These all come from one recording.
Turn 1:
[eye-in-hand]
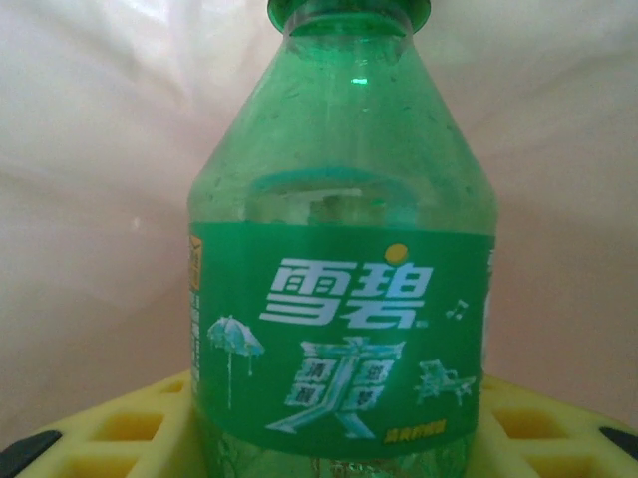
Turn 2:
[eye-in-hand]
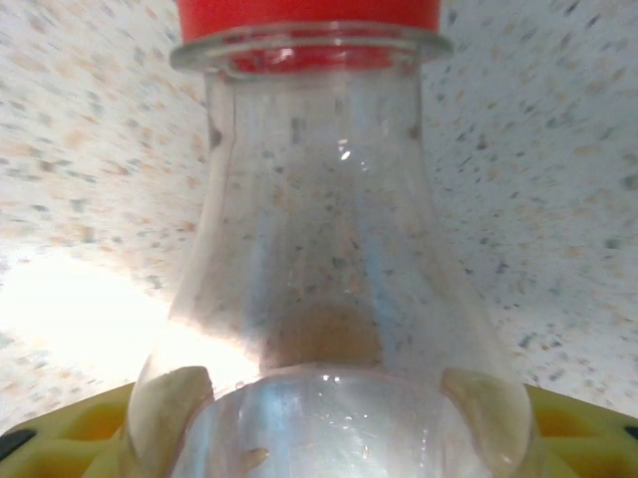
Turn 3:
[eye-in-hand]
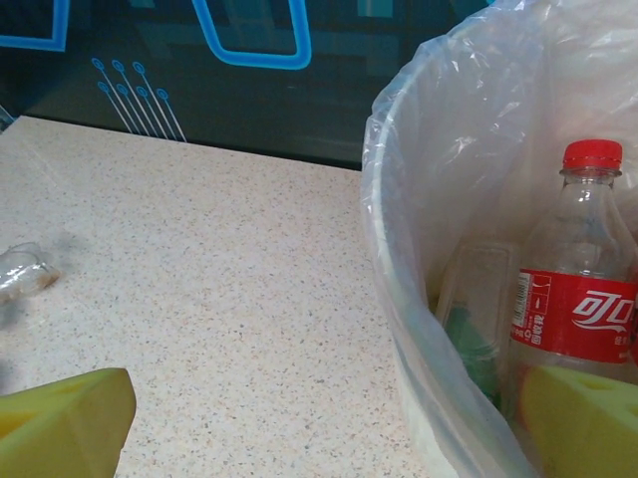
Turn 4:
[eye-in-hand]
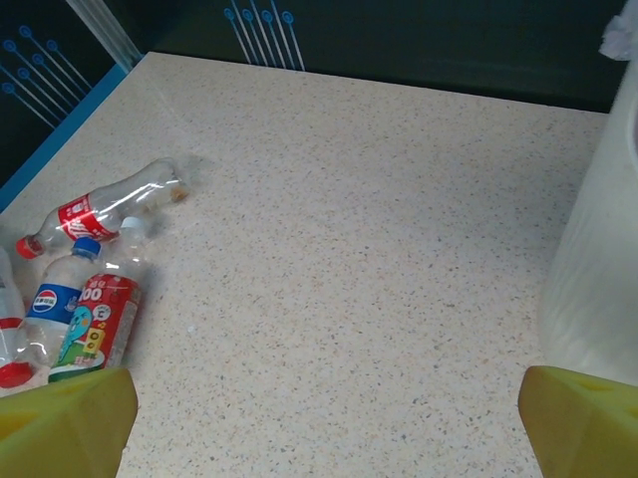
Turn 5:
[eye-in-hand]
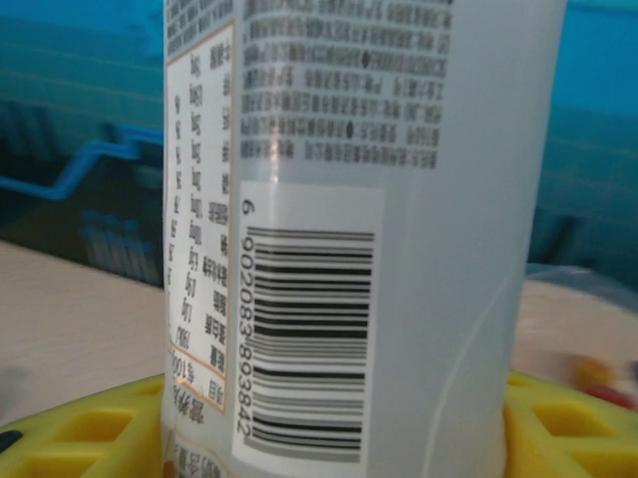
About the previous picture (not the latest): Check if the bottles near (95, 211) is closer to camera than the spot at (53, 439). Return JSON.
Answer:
{"estimate": false}
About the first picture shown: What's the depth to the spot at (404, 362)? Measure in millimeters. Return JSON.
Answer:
{"estimate_mm": 59}
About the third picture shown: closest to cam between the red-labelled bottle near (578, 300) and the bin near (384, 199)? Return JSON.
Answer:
{"estimate": "bin"}
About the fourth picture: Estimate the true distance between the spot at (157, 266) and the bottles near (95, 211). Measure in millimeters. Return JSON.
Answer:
{"estimate_mm": 108}
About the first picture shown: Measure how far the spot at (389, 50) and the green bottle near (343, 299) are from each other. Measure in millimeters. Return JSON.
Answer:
{"estimate_mm": 48}
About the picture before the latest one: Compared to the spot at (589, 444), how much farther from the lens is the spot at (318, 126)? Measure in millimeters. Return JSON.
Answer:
{"estimate_mm": 475}
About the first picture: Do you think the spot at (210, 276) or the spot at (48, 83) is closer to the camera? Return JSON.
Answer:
{"estimate": "spot at (210, 276)"}
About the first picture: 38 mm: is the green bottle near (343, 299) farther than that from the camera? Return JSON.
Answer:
{"estimate": true}
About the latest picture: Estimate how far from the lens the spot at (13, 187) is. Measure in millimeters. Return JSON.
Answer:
{"estimate_mm": 635}
